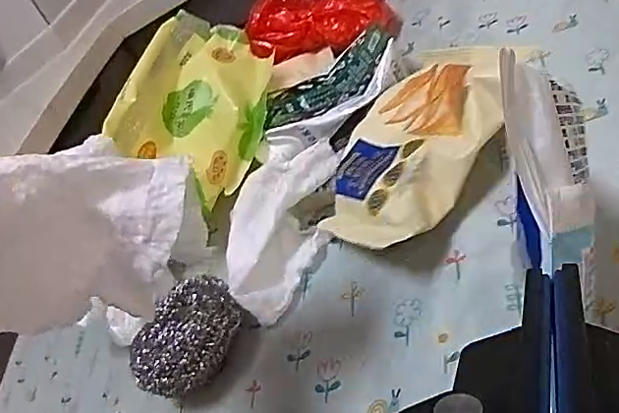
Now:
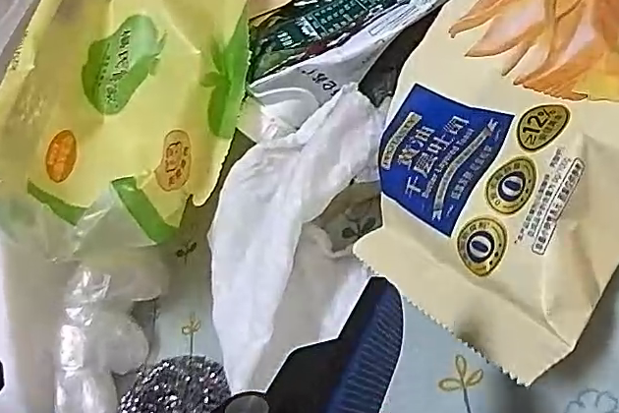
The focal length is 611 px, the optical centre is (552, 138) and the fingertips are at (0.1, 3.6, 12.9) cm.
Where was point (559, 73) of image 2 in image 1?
[428, 127]
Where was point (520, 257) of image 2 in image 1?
[391, 202]
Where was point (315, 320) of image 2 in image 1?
[283, 265]
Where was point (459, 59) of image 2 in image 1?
[383, 125]
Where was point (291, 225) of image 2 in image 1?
[277, 208]
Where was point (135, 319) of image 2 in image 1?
[171, 270]
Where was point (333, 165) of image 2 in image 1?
[305, 179]
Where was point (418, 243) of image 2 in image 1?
[349, 214]
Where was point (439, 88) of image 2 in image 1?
[371, 140]
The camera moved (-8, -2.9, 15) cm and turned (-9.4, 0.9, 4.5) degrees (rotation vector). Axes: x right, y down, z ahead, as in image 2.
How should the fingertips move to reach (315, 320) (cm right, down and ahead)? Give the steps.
Same point in image 1: (283, 265)
Lens distortion: large, but it mostly cancels out here
Corrected for the turn = (283, 265) rotated by (9.4, -0.9, -4.5) degrees = (285, 184)
Shift in y = 184 − 320 = -136 px
Pixels from centre = 184 − 138 = 46 px
Depth = (focal length × move down − pixels from centre × move ahead) ÷ shift = (611 × (-2.9) − 46 × 15) ÷ (-136) = (-1771.9 − 690) ÷ (-136) = -2461.9 ÷ (-136) = 18.1 cm
Right of the camera ≈ -7.7 cm
Down from the camera ≈ 5.9 cm
From the fingertips = (right, down, depth) − fingertips = (-7.7, 5.9, 18.1) − (0.1, 3.6, 12.9) = (-7.8, 2.3, 5.2) cm
Between the fingers? no
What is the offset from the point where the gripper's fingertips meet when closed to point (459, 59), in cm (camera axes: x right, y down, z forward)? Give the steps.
Same point in image 1: (383, 125)
Lens distortion: too large to triangulate
Estimated depth ≈ 19.1 cm
Right of the camera = (x − centre x) × depth ÷ focal length = (459 − 552) × 19.1 ÷ 611 = -2.9 cm
Down from the camera = (y − centre y) × depth ÷ focal length = (59 − 138) × 19.1 ÷ 611 = -2.5 cm
From the fingertips = (right, down, depth) − fingertips = (-2.9, -2.5, 19.1) − (0.1, 3.6, 12.9) = (-3.0, -6.1, 6.2) cm
Between the fingers? no
